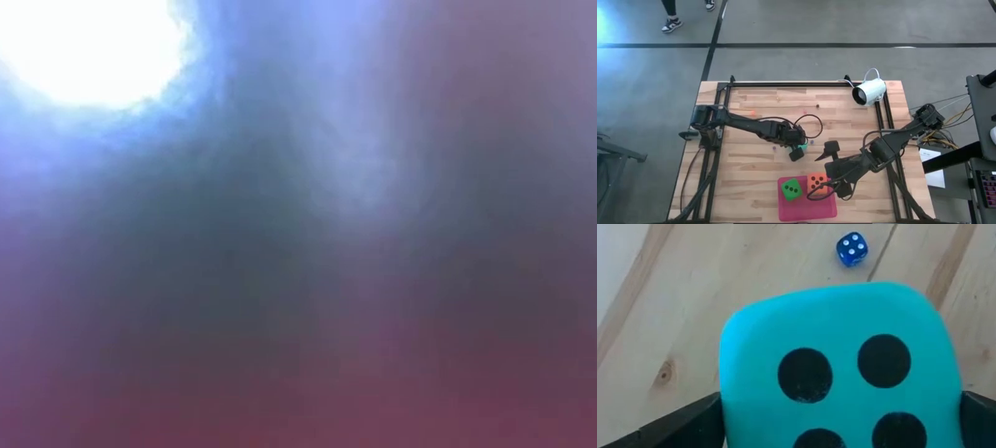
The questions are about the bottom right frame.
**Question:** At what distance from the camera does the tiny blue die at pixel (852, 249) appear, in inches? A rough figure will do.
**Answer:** I'd say 7 inches.

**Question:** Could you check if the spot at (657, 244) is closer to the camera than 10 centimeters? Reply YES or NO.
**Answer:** NO

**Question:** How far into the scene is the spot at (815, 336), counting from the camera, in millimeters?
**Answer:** 106 millimeters.

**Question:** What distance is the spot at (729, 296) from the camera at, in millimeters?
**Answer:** It's roughly 174 millimeters from the lens.

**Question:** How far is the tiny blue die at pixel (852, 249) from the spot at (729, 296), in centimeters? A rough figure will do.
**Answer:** The distance is about 7 centimeters.

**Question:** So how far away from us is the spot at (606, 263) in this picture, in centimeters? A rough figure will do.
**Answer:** It's 18 centimeters away.

